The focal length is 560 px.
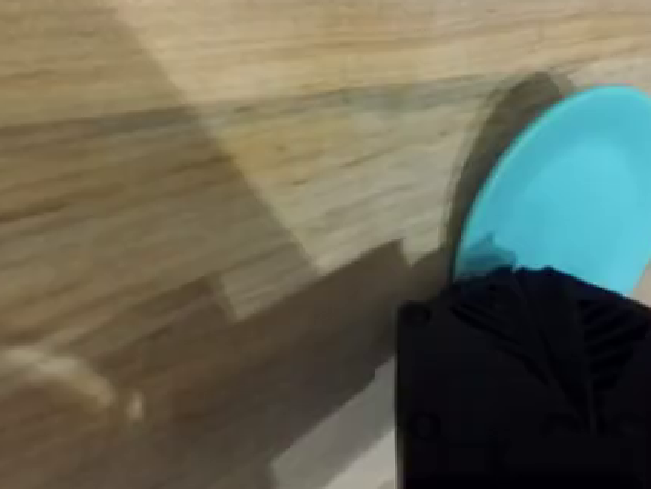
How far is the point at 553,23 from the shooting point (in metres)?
0.19

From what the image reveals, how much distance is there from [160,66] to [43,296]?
1.82 inches

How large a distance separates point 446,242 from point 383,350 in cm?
4.0

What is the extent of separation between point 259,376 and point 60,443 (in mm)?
46

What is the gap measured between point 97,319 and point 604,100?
16.6 centimetres

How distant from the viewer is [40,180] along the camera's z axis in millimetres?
99

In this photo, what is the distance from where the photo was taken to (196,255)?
12.3 cm

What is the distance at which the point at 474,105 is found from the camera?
0.574ft

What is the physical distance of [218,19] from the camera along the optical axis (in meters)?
0.11

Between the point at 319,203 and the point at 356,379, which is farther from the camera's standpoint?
the point at 356,379

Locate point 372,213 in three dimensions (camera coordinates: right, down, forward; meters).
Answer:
(0.014, -0.009, 0.157)

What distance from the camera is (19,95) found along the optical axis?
0.307ft

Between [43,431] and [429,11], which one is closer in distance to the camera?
[43,431]

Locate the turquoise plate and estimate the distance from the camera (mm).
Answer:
(579, 187), 194 mm

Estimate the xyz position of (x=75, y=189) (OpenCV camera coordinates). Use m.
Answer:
(-0.043, -0.010, 0.103)

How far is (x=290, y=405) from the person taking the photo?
155 mm

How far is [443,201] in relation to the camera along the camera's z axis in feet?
0.58

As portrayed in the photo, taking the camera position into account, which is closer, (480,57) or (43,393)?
(43,393)
